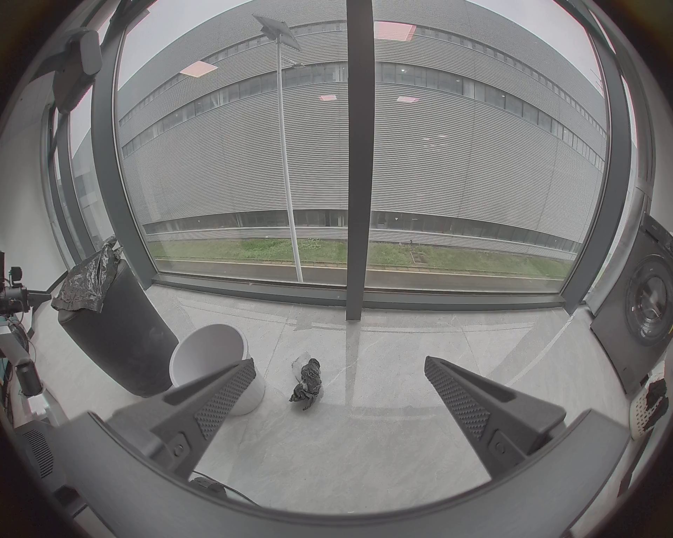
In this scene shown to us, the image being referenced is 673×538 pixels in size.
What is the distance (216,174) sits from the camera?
0.637 m

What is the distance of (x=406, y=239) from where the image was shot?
71.1 cm

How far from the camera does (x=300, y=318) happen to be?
797 mm

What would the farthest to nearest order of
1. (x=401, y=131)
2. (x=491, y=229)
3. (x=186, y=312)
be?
(x=186, y=312)
(x=491, y=229)
(x=401, y=131)

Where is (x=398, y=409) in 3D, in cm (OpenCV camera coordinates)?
(19.3, 43.4, 46.8)

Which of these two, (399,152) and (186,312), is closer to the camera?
(399,152)

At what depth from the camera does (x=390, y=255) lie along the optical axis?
2.498 ft

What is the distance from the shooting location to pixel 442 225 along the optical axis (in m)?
0.658

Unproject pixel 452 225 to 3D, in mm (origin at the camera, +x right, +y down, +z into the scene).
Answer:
(470, -183, 650)

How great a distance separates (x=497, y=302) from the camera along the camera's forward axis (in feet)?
2.450

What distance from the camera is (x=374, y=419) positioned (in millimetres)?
448

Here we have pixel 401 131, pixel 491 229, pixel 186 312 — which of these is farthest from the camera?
pixel 186 312

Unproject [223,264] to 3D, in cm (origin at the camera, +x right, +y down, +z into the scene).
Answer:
(-62.1, -3.3, 90.8)

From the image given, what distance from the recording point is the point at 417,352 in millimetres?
632

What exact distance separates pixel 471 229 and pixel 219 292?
1.284 meters

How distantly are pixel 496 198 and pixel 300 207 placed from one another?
0.798m

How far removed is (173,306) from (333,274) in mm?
950

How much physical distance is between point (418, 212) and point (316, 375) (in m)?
0.672

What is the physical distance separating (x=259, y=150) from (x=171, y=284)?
104.7 centimetres

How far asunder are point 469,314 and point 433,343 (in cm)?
28.4

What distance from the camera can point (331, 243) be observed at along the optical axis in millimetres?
771

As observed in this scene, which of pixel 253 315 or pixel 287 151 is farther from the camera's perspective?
pixel 253 315

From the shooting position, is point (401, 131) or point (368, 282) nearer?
point (401, 131)
